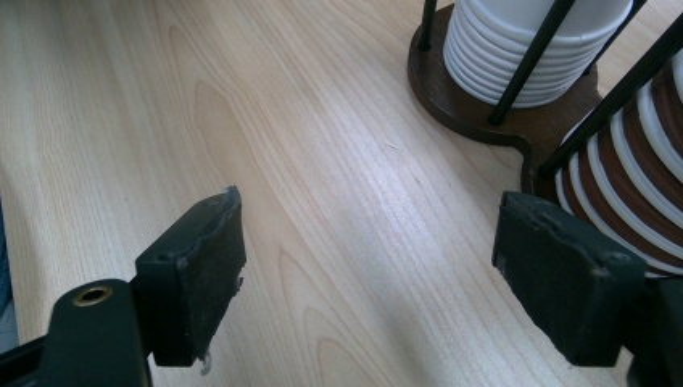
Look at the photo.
What depth does the camera see the white cups at 490,58 at?
[a] 16.8 cm
[b] 5.2 cm
[c] 2.9 cm
[d] 9.3 cm
Answer:
a
Looking at this photo, is pixel 432,197 or pixel 234,342 farther from where the picture was taken?
[a] pixel 432,197
[b] pixel 234,342
Answer:
a
Can you measure pixel 432,197 to the white cups at 490,58?
[a] 15.7 cm
[b] 7.3 cm
[c] 10.7 cm
[d] 5.0 cm
Answer:
b
I'd like the distance from the camera to pixel 533,294.
[a] 4.2 cm
[b] 8.1 cm
[c] 29.7 cm
[d] 15.5 cm
Answer:
b
